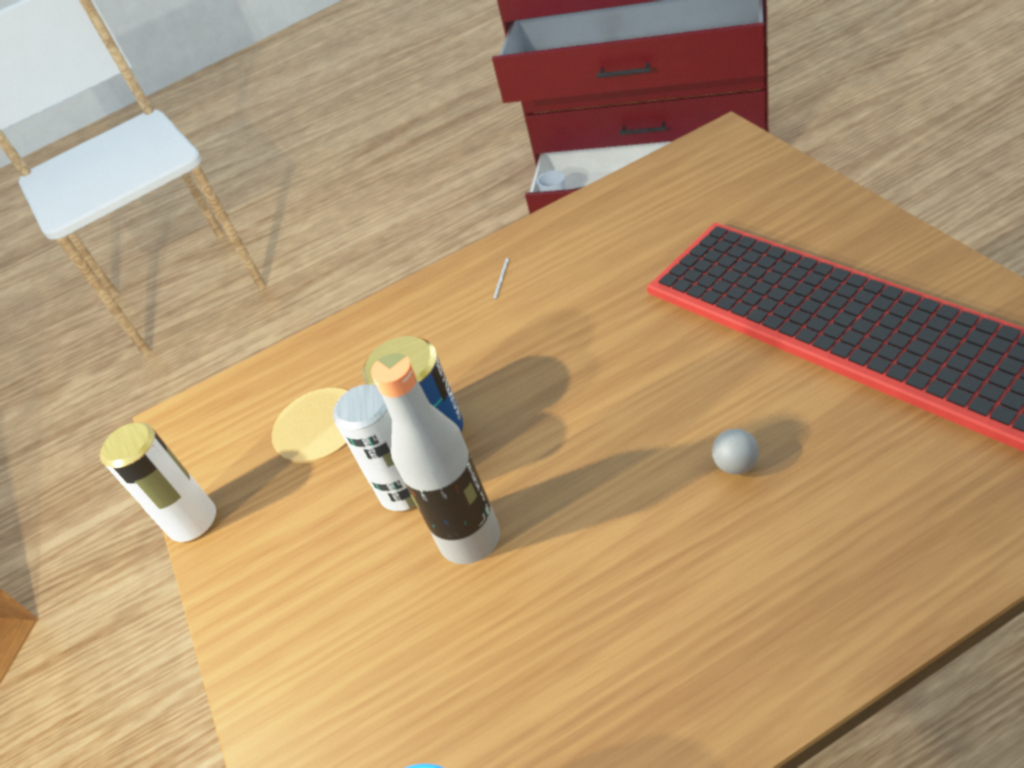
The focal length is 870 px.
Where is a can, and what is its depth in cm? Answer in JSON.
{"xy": [372, 443], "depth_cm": 77.6}
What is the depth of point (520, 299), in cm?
103.1
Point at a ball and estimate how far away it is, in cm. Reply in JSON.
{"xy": [735, 451], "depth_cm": 76.9}
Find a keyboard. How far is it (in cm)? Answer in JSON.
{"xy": [857, 327], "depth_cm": 86.2}
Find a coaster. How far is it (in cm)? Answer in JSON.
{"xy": [309, 428], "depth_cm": 95.6}
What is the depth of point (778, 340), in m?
0.879
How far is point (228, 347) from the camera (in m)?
2.468
